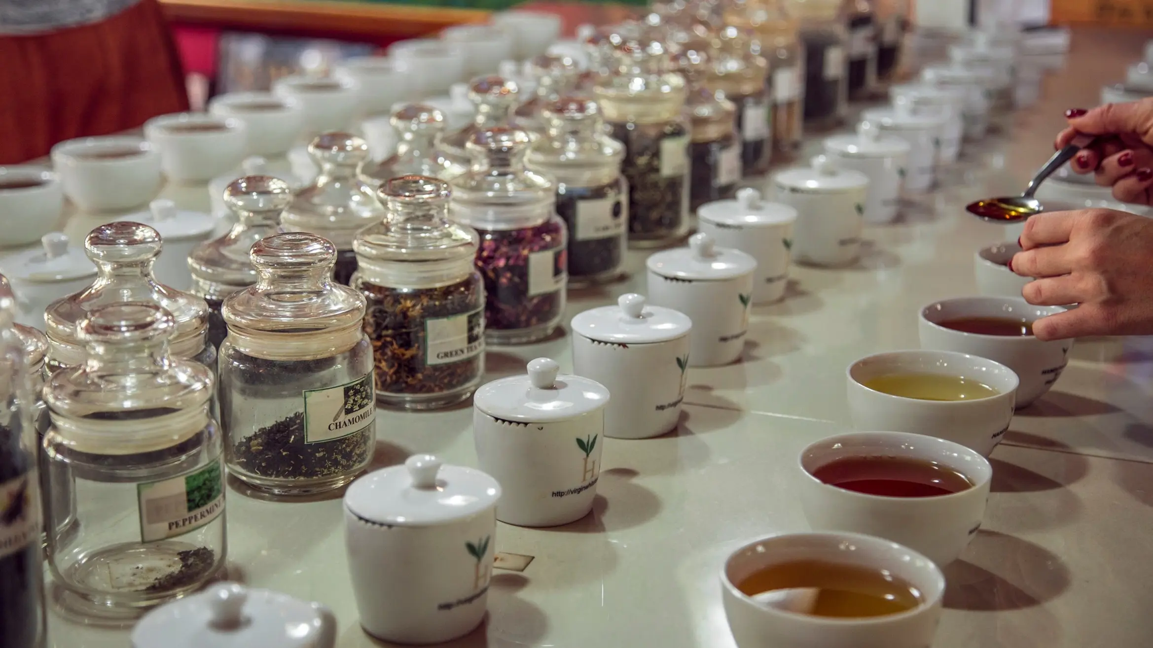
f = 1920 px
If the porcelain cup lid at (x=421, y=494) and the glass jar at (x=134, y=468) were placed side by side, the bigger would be the glass jar.
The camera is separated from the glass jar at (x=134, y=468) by 0.773 metres.
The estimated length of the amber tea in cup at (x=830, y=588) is 0.074 metres.
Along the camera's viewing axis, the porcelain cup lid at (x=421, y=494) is 0.772 metres out.
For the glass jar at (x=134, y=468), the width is 0.071 metres.
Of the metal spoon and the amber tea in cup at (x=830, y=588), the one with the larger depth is the metal spoon.
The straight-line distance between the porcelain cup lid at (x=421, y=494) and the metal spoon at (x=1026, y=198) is 0.615 metres.
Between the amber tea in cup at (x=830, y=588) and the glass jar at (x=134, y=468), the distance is 0.283 metres.
